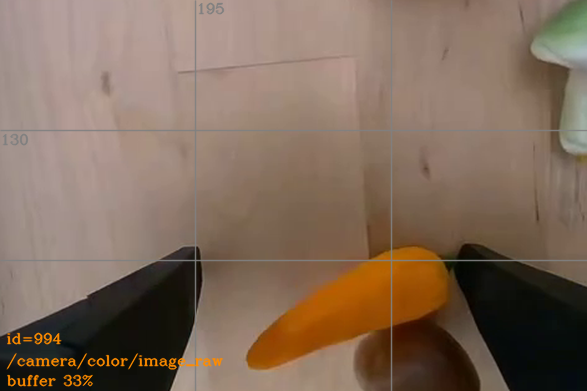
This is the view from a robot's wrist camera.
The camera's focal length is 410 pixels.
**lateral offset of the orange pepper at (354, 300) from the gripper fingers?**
2 mm to the right

